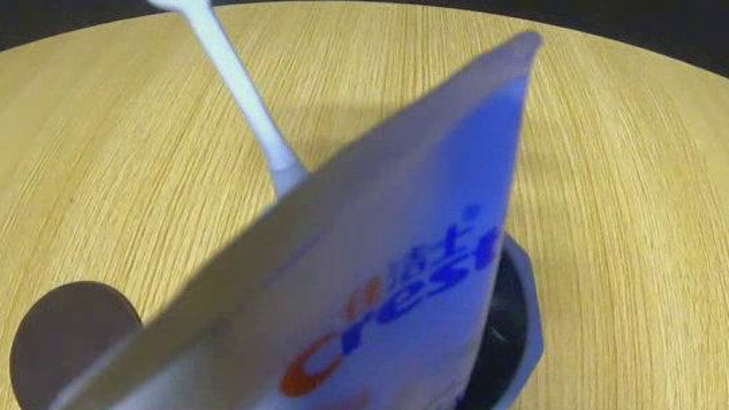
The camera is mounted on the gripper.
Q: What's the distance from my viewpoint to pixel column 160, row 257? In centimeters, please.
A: around 21.3 centimeters
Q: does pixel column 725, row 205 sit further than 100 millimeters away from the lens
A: yes
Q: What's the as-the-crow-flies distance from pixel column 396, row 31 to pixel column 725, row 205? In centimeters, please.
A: around 29.1 centimeters
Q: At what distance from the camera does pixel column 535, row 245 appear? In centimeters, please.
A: around 22.3 centimeters
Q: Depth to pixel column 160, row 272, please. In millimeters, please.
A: around 208 millimeters
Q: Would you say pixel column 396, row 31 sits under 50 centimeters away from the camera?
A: yes
